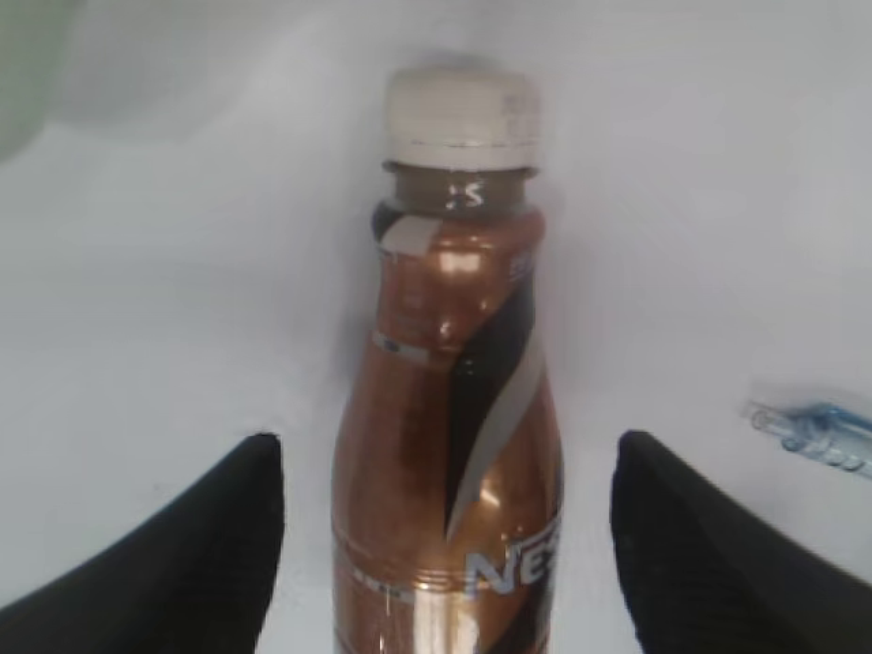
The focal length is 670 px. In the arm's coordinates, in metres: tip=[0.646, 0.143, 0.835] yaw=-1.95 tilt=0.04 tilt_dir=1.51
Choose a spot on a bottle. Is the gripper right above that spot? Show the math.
Bottle: pixel (450, 459)
Where the gripper would land: (452, 434)
Offset right in the image ≈ 0.000 m
Offset up in the image ≈ -0.005 m
Image right, in the arm's axes = (cos(yaw), sin(yaw)) = (cos(-1.95), sin(-1.95)) = (-0.370, -0.929)
Image up, in the arm's axes = (-sin(yaw), cos(yaw)) = (0.929, -0.370)
Move = offset right × image right + offset up × image up = 0.000 × (-0.370, -0.929) + (-0.005) × (0.929, -0.370) = (-0.005, 0.002) m
New position = tip + move = (0.646, 0.143) + (-0.005, 0.002) = (0.641, 0.145) m
Length of the move = √((-0.005)² + 0.002²) = 0.005 m
Lined up (within 0.02 m)? 0.005 < 0.02, so yes
